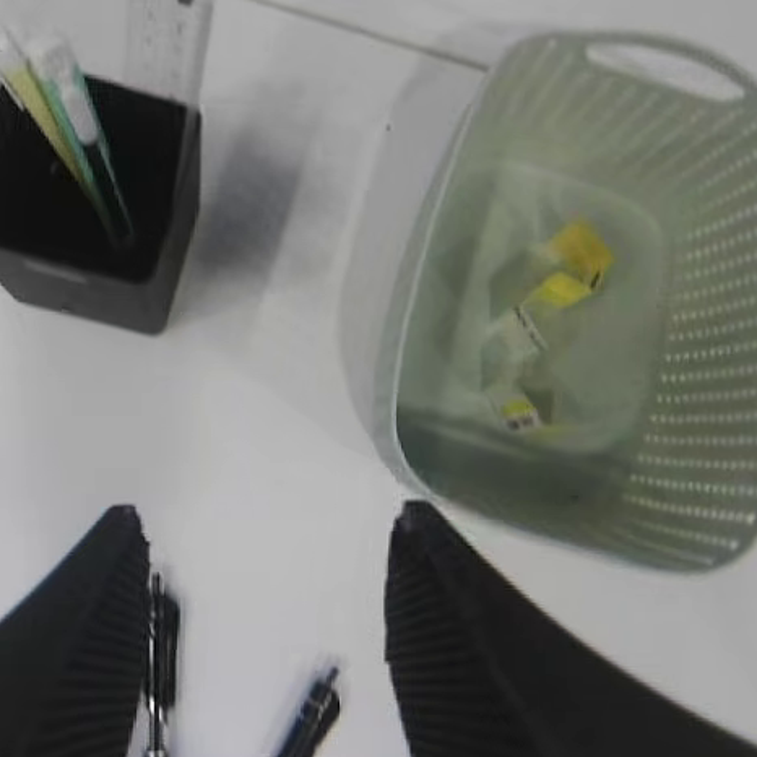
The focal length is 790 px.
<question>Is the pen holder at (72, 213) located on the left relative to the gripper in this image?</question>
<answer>Yes</answer>
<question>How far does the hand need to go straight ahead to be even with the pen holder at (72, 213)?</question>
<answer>Around 189 millimeters</answer>
